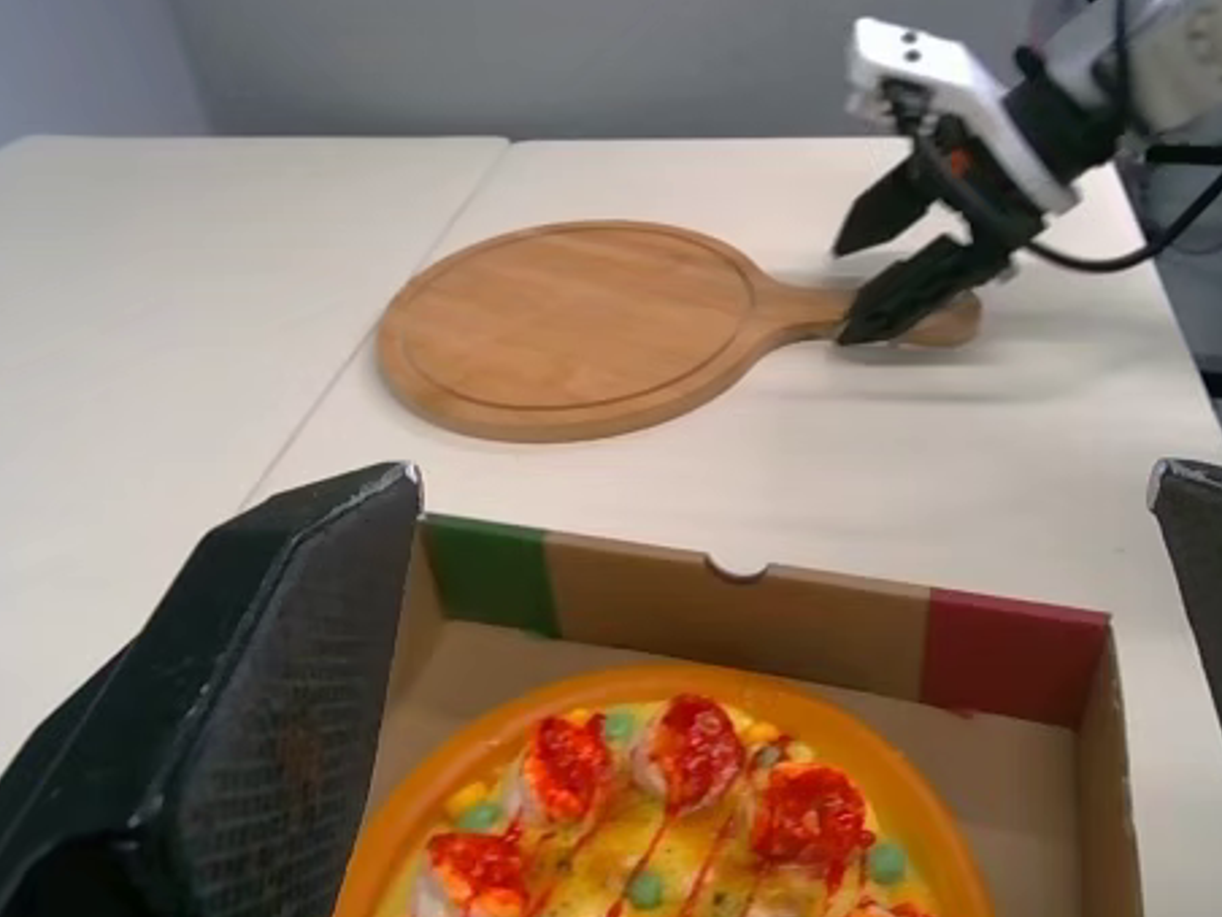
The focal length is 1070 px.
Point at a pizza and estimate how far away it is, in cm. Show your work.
Pixel: (658, 875)
Endpoints: (398, 868), (915, 868)
Span in the image = 915 - 398 = 517 px
Real span ≈ 13.4 cm
Depth = focal length · real span / span in the image = 1070 · 13.4 / 517 = 27.7 cm
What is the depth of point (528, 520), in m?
0.414
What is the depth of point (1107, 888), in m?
0.255
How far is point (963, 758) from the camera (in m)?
0.314
